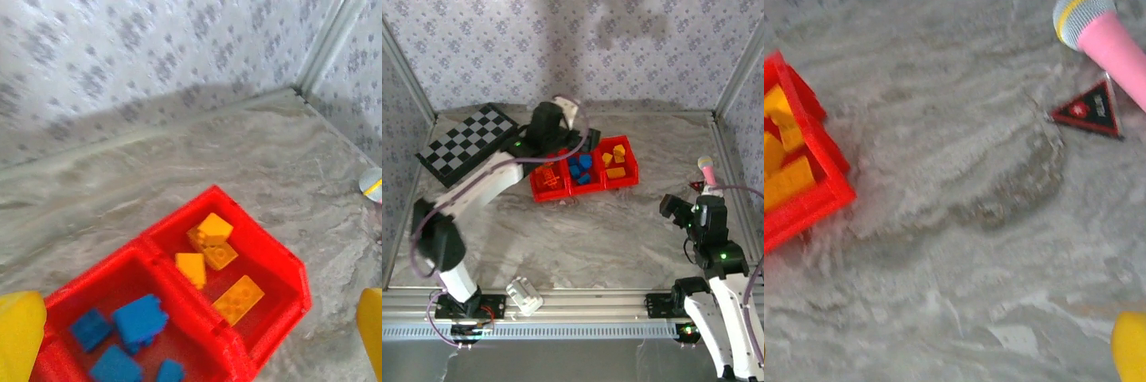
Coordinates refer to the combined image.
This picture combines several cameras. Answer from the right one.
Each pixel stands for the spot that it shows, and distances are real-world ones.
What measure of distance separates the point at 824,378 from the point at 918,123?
0.248 metres

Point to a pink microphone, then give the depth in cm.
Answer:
[1133,61], 29.5 cm

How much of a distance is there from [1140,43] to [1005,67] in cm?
12.6

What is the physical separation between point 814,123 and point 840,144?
0.078 meters

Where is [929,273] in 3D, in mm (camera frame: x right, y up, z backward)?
(-21, -69, -292)

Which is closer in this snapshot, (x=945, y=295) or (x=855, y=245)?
(x=945, y=295)

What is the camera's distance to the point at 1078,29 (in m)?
0.321

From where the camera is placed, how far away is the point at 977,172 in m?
0.324

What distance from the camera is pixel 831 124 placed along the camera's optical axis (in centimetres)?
40.3

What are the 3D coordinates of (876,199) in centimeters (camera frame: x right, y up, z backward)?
(-7.6, -0.8, -34.0)

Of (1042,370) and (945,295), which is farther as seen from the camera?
(945,295)

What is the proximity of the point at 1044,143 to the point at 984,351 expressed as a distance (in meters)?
0.179

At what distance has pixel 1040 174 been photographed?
30.6cm

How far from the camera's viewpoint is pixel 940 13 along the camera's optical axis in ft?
1.443

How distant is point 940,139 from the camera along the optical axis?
0.352 metres

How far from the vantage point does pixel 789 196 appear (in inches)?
13.38

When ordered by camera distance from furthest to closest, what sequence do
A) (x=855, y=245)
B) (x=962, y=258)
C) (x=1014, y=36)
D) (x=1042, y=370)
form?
(x=1014, y=36)
(x=855, y=245)
(x=962, y=258)
(x=1042, y=370)

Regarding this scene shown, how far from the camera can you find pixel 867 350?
276 mm
